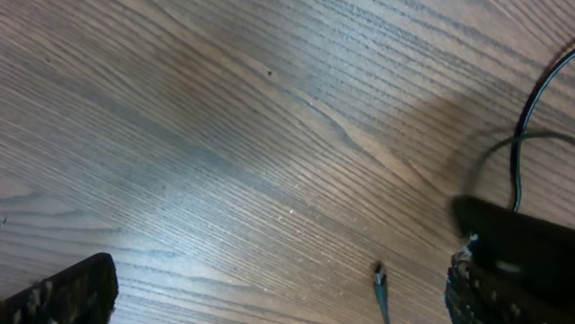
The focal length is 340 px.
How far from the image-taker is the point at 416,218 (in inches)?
11.33

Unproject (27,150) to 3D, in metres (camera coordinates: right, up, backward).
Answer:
(-0.183, 0.008, -0.236)

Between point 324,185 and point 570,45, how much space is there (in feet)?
0.680

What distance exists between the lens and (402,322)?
331 millimetres

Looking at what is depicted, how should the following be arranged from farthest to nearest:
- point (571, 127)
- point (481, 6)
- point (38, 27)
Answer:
point (571, 127)
point (481, 6)
point (38, 27)

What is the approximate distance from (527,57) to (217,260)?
0.936 feet

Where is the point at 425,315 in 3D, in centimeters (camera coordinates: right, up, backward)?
(13.3, -14.7, -33.0)

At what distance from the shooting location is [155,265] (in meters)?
0.281

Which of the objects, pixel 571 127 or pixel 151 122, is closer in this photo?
pixel 151 122

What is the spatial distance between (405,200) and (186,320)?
0.218 metres

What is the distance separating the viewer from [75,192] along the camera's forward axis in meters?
0.251

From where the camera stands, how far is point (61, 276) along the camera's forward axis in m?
0.077

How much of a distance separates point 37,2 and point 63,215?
0.149 m

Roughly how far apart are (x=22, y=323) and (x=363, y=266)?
273 mm

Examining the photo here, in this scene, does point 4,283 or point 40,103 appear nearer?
point 40,103

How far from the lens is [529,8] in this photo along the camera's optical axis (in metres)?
0.233

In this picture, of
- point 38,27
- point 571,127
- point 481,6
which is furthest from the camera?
point 571,127

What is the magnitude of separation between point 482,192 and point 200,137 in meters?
0.233

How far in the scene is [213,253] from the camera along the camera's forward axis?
0.282 meters

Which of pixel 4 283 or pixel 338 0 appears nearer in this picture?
pixel 338 0

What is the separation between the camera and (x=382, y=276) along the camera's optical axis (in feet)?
1.008

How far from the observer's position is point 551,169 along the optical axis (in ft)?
0.929

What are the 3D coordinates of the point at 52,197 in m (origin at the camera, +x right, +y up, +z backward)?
(-0.174, -0.026, -0.250)
